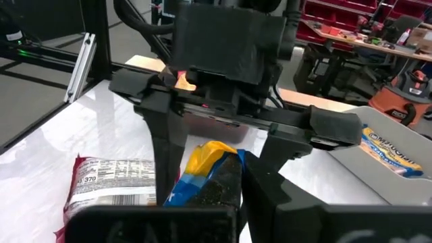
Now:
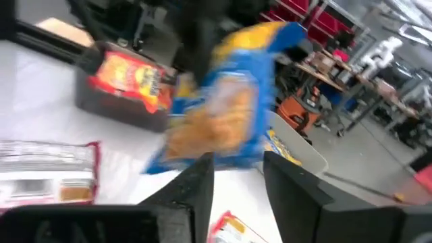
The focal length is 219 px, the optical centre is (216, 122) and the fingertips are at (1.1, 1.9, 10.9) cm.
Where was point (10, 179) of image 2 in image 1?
[107, 195]
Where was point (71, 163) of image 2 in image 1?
[153, 179]
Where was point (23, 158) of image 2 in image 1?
[117, 176]
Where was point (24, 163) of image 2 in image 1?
[117, 180]
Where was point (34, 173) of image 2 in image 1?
[125, 188]
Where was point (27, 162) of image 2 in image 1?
[119, 179]
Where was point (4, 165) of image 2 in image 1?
[103, 182]
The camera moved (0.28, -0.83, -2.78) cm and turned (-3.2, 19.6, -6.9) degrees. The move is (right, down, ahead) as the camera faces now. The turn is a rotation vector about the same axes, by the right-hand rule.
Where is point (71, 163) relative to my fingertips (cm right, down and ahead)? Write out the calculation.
Match in image 1: (153, 179)
Lens distortion: small, but the shift is too small to rely on once the turn is undone
Estimated depth ≈ 27.0 cm
Right of the camera ≈ -18.2 cm
Down from the camera ≈ 5.1 cm
From the fingertips = (right, down, depth) − fingertips = (-18.2, 5.1, 27.0) − (1.1, 1.9, 10.9) = (-19.3, 3.2, 16.1) cm
Would closing now pinch that exact spot? no
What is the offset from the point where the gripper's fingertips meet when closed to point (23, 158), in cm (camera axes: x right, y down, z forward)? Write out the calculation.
Match in image 1: (117, 176)
Lens distortion: small
Without the rotation = (117, 176) rotated by (3.2, -19.6, 6.9) degrees = (0, 155)
Disparity in x = 0 − 23 = -23 px
Pixels from centre = 0 − 216 = -216 px
Depth = (focal length × move right − pixels from centre × move ahead) / disparity = (219 × 0.28 − (-216) × (-2.78)) / (-23) = (61.32 − 600.48) / (-23) = -539.16 / (-23) = 23.4 cm
Right of the camera ≈ -20.9 cm
Down from the camera ≈ 3.9 cm
From the fingertips = (right, down, depth) − fingertips = (-20.9, 3.9, 23.4) − (1.1, 1.9, 10.9) = (-22.0, 2.0, 12.5) cm
Would closing now pinch that exact spot? no
